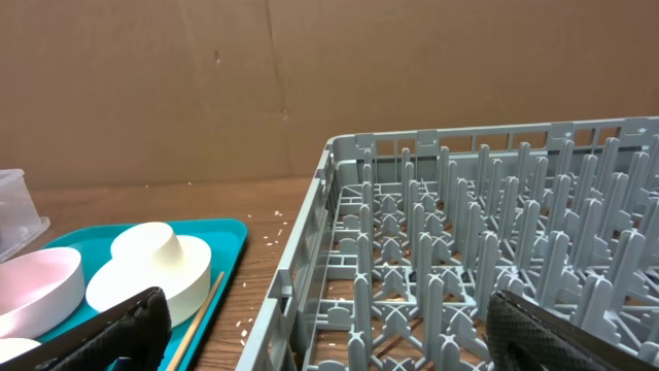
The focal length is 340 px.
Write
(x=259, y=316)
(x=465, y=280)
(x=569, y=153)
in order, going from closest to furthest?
(x=259, y=316) → (x=465, y=280) → (x=569, y=153)

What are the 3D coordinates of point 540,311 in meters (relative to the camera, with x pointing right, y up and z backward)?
(0.049, -0.030, -0.077)

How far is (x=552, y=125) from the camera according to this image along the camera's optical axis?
1.427ft

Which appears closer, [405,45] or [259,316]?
[259,316]

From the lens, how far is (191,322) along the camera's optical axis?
1.124 feet

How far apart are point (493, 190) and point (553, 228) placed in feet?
0.245

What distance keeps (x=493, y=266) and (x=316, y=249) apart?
158 millimetres

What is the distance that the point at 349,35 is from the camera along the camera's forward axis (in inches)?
20.94

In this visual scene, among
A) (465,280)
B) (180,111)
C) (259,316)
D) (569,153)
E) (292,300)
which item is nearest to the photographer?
(259,316)

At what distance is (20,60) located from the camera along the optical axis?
60.3 centimetres

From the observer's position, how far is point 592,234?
32.1 centimetres

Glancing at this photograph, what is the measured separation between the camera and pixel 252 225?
1.666ft

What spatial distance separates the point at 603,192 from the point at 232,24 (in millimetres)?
585

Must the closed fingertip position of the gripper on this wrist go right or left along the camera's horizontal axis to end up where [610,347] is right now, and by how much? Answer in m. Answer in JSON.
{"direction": "right", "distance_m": 0.053}

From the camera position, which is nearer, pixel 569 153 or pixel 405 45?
pixel 569 153

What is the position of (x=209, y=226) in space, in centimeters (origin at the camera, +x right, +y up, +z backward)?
(-17.3, -6.2, -49.3)

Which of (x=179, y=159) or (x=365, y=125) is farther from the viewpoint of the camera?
(x=179, y=159)

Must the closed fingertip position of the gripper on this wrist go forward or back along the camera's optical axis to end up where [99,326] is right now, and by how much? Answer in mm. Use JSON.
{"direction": "back", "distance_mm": 25}

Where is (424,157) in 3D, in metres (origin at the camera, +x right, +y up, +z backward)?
(0.147, 0.040, -0.499)

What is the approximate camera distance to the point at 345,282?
36.8 cm

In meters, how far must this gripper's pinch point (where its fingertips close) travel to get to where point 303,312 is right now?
0.184

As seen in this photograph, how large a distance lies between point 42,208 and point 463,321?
756mm

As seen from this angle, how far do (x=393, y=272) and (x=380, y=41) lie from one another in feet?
1.221

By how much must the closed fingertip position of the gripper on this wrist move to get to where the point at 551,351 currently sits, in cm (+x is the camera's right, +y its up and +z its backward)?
(4.7, 0.0, 2.6)

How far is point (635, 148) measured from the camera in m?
0.431

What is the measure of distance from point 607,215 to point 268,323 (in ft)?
1.225

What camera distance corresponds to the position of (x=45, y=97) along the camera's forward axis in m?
0.630
